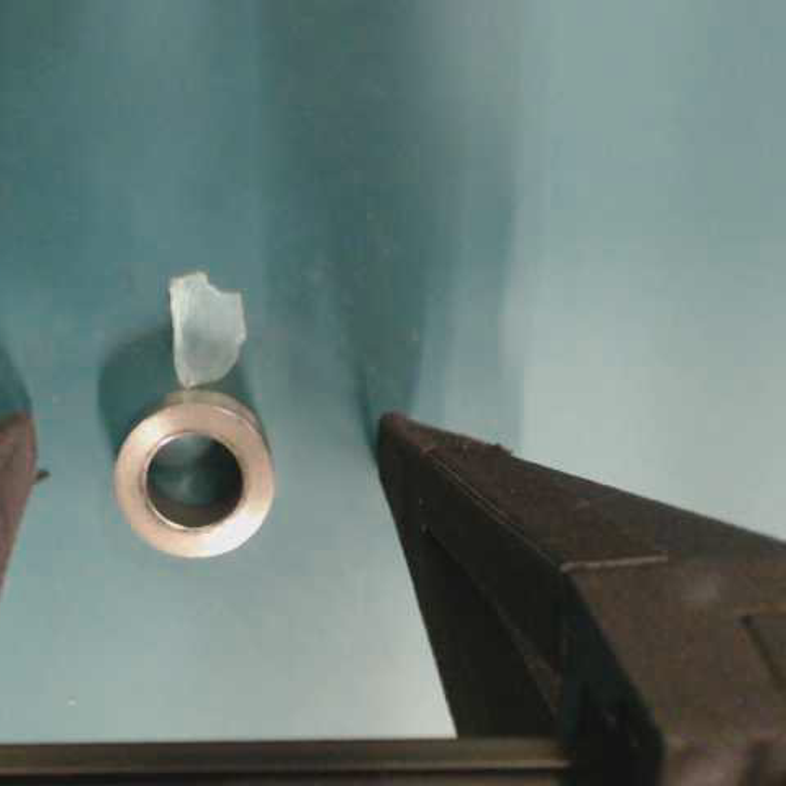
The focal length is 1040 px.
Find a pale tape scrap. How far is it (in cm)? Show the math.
Location: (205, 328)
Endpoints: (204, 272), (212, 381)
Apparent size = sqrt((212 - 204)^2 + (381 - 272)^2) = 109 px
True size ≈ 1.7 cm
Depth = focal length * true size / apparent size = 1040 * 1.7 / 109 = 16.2 cm
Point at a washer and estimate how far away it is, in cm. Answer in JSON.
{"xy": [195, 470], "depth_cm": 16.4}
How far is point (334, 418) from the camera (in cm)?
16.1
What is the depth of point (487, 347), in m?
0.16
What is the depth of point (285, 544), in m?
0.17
